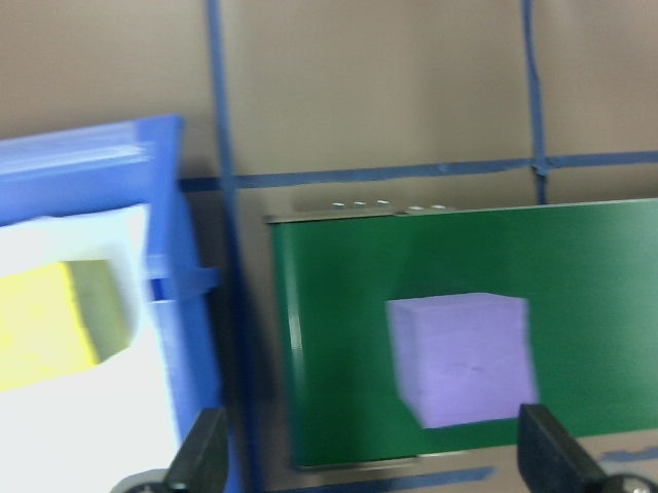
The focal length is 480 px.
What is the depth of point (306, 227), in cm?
29.0
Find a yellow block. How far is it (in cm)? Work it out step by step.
Position in the image: (46, 343)
Edges: (20, 273), (50, 378)
Size in the image = √((50 − 20)² + (378 − 273)²) = 109 px
Physical size ≈ 6.0 cm
Distance from the camera = focal length × physical size / size in the image = 480 × 6.0 / 109 = 26.4 cm
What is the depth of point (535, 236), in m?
0.301
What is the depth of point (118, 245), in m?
0.320
